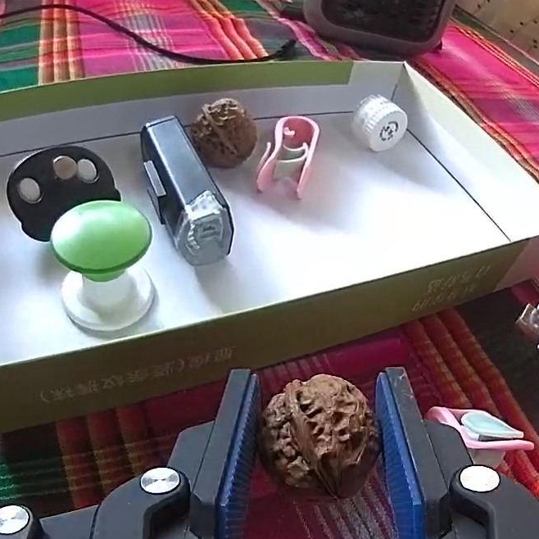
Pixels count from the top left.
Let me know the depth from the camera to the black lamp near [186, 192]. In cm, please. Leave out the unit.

17.7

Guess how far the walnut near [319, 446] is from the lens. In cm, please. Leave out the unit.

10.0

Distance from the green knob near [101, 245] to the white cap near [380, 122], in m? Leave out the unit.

0.161

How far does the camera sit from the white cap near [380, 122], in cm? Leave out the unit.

25.4

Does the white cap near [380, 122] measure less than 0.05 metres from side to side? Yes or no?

Yes

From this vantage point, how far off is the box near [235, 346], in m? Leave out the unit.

0.146

